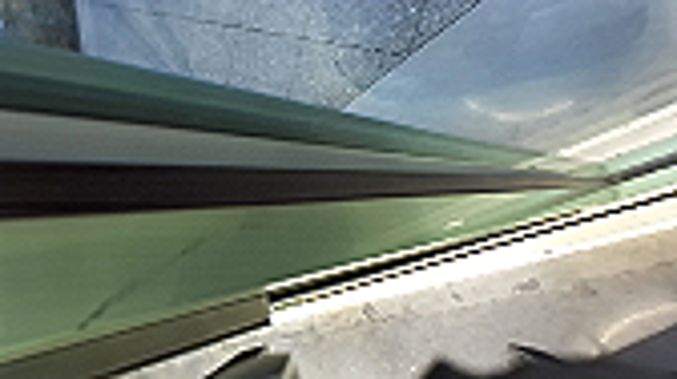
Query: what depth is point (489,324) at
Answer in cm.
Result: Estimated at 100.8 centimeters.
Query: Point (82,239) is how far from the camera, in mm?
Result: The depth is 142 millimeters.
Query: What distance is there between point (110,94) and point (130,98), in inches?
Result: Around 0.3 inches, point to point.
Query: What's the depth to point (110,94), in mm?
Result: The camera is 142 millimeters from point (110,94).
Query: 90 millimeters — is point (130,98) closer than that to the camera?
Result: Nope.
